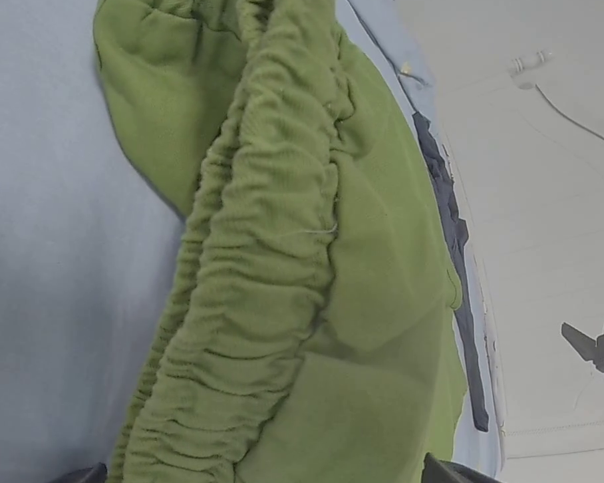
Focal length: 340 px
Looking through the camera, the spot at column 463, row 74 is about 54.7 inches away.
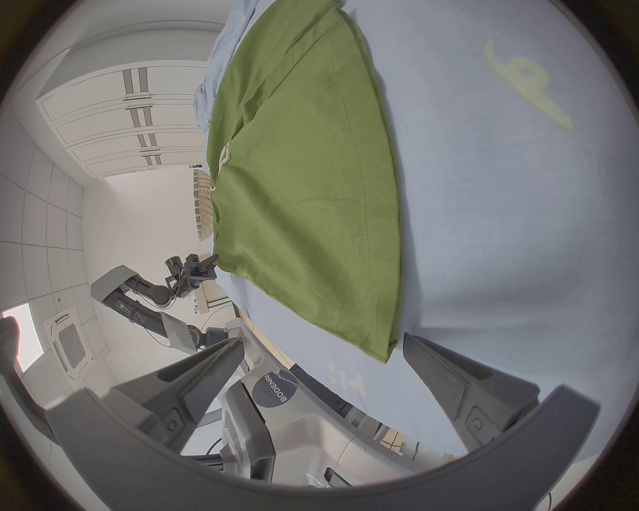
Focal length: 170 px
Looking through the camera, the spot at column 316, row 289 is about 5.3 inches away.
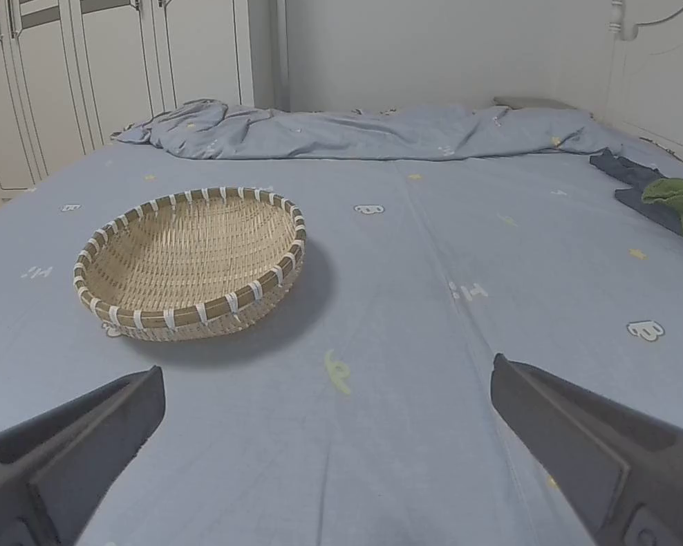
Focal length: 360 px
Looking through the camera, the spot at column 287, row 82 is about 65.9 inches away.
